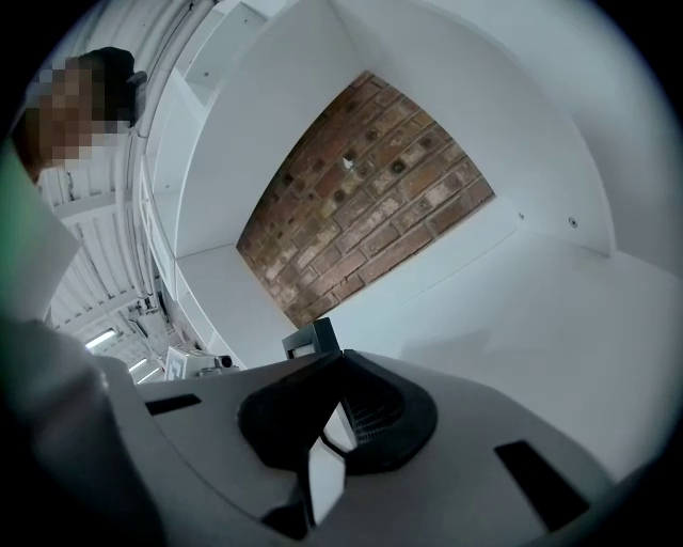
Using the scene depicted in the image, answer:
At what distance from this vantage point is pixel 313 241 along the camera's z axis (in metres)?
0.53

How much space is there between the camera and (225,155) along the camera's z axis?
25.2 cm

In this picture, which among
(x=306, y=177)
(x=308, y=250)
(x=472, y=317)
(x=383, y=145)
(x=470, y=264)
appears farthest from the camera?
(x=308, y=250)

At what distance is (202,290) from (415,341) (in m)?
0.57

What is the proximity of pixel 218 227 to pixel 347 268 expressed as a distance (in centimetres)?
43.6

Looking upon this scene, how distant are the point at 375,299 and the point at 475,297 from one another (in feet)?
0.79

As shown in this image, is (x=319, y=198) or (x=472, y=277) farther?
(x=319, y=198)

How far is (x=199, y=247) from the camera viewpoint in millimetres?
419

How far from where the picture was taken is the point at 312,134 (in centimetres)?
40.8

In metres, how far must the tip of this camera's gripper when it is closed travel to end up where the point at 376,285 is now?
0.32

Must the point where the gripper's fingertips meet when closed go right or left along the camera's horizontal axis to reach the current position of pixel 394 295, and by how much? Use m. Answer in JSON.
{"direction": "right", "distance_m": 0.137}

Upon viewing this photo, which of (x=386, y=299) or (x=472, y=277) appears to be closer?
(x=472, y=277)

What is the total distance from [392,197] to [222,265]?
582 mm

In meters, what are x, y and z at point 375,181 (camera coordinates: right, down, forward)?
(0.088, -0.250, 0.402)

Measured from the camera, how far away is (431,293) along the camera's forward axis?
0.33 meters

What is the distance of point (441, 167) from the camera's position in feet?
1.08

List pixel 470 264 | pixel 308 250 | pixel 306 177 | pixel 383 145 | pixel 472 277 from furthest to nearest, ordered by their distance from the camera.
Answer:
pixel 308 250 > pixel 306 177 > pixel 383 145 > pixel 470 264 > pixel 472 277

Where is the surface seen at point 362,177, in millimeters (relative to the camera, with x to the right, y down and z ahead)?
(54, -264, 410)

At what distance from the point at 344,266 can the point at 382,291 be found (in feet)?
0.55

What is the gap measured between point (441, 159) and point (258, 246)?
703mm

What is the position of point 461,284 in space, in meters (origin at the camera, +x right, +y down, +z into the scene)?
(0.232, 0.024, 0.274)

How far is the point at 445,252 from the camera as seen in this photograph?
31.7cm

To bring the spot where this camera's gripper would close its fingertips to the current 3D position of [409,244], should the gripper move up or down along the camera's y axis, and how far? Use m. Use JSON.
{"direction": "up", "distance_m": 0.132}

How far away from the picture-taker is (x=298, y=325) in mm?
707

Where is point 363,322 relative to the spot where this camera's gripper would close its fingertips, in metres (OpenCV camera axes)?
(0.067, 0.092, 0.350)

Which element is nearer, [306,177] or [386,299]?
[386,299]

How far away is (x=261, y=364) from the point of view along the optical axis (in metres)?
0.41
